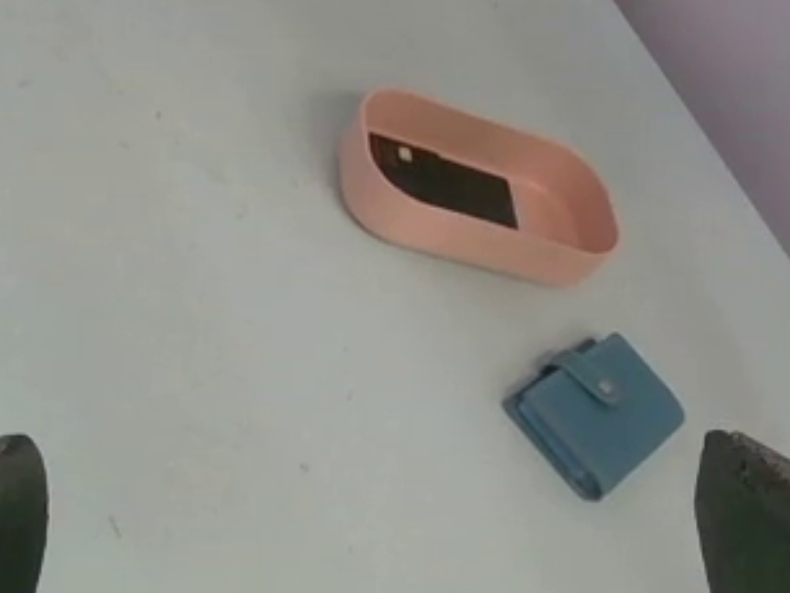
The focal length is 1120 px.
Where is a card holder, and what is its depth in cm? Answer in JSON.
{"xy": [591, 410], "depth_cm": 65.4}
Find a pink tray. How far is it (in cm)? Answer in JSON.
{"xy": [547, 252], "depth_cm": 69.6}
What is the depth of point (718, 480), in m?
0.138
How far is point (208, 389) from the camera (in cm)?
55.4
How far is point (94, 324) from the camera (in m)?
0.543
